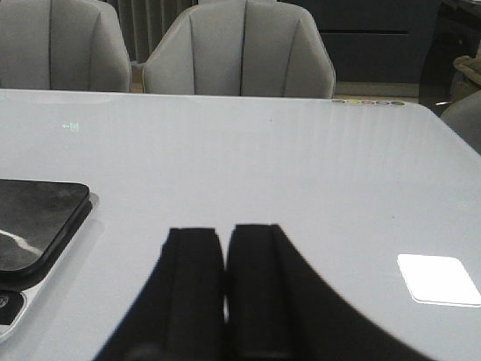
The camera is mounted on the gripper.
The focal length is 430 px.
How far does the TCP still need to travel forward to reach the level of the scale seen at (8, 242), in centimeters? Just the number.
21.9
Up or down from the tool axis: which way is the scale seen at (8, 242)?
down
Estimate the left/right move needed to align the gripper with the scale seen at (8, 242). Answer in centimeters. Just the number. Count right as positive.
-18.2
